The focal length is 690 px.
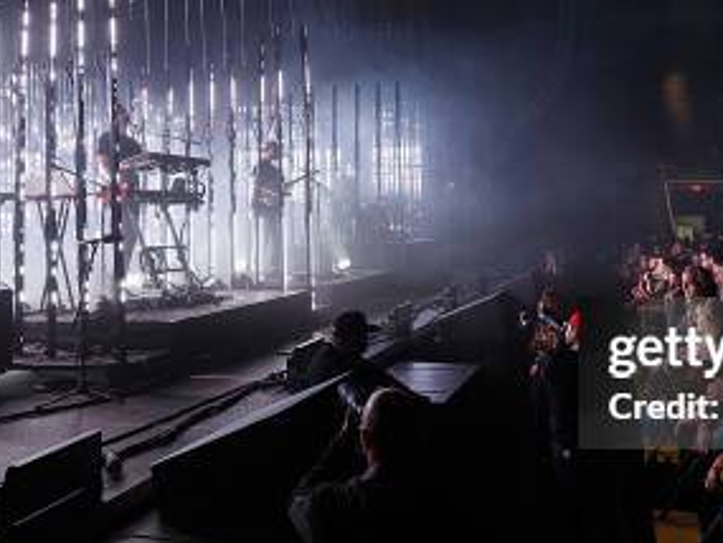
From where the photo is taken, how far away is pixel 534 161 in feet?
51.6

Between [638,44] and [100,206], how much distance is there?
44.2ft

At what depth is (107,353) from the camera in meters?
4.97

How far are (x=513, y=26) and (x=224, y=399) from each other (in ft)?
41.7

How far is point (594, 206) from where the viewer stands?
51.0 ft

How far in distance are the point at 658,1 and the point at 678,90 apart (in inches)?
88.9

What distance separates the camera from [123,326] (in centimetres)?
446

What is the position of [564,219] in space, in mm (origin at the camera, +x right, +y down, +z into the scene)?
(4740, -1226, 15525)

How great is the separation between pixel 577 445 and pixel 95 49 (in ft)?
34.0

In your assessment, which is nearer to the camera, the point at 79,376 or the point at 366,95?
the point at 79,376

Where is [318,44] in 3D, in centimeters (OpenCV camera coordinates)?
(-74, -408, 1208)

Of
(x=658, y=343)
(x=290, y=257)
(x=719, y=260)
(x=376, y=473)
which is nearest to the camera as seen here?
(x=376, y=473)

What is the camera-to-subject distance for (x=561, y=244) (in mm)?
15192

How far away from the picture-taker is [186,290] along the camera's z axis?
6553 millimetres

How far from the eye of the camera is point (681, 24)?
1546 centimetres

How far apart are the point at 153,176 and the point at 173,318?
500 centimetres

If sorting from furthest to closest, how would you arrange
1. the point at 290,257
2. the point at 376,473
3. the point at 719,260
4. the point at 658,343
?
the point at 290,257
the point at 719,260
the point at 658,343
the point at 376,473

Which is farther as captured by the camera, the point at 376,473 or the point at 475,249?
the point at 475,249

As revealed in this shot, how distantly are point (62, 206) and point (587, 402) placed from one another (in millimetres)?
5325

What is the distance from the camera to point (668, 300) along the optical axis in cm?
595

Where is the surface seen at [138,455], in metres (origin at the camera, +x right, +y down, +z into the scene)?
(-0.95, 0.78, 3.25)

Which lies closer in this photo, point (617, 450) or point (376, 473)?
point (376, 473)

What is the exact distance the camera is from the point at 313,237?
41.6ft
